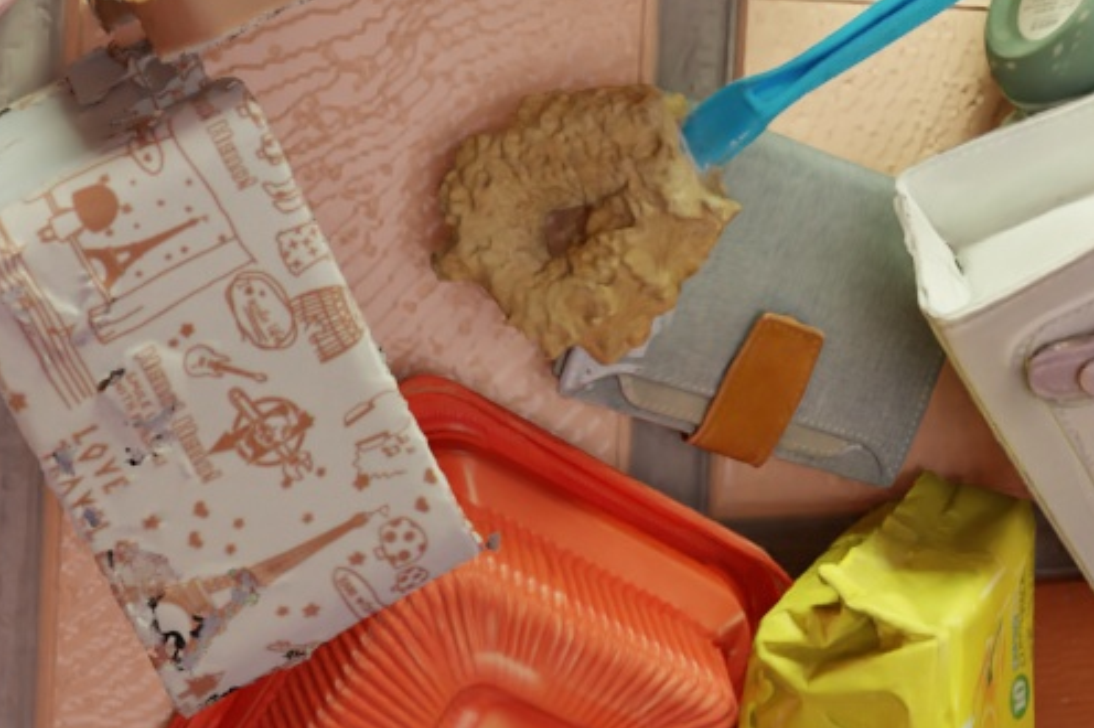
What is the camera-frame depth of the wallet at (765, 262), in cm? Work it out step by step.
Edge pixels: (563, 357), (902, 471)
True size parallel to the image plane ~ 11.7 cm
Apparent size = sqrt((902 - 563)**2 + (471 - 357)**2) = 358 px
Focal length ~ 2020 px
Distance from the camera = focal length * true size / apparent size = 2020 * 11.7 / 358 = 66.0 cm
